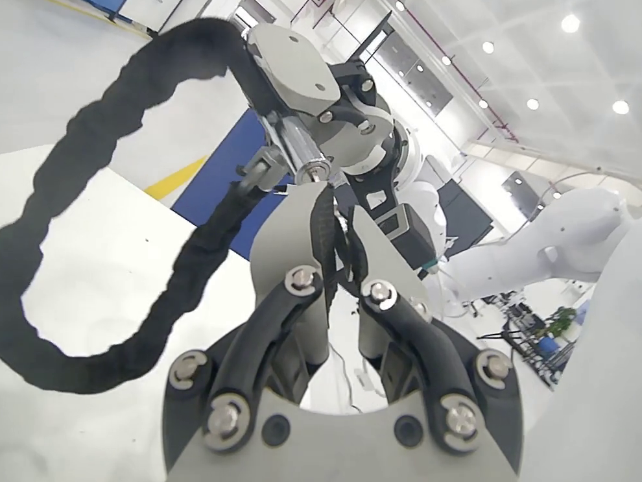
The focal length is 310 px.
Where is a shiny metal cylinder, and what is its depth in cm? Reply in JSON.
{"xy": [289, 134], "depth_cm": 14.5}
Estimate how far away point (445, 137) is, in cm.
634.7
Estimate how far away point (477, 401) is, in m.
0.067
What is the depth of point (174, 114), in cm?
292.6
